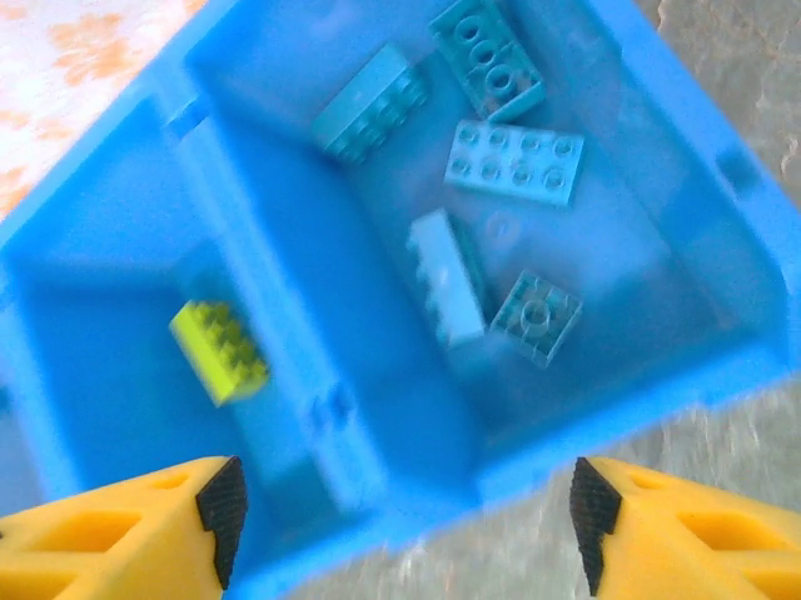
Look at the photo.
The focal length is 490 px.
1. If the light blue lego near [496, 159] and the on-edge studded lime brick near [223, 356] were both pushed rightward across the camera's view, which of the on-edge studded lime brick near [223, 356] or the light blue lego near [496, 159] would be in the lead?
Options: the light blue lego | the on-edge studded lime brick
the light blue lego
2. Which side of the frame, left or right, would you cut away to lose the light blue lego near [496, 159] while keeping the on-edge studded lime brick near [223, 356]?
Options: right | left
right
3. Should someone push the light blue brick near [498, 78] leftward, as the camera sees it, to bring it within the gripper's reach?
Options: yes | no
yes
